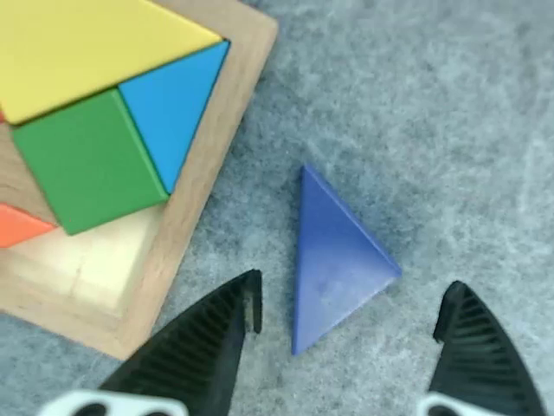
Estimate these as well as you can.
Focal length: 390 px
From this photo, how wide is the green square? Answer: about 0.034 meters
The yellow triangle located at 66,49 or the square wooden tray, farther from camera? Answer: the square wooden tray
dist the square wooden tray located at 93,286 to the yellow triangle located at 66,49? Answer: about 0.076 meters
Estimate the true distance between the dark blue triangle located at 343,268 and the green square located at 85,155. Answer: about 0.085 meters
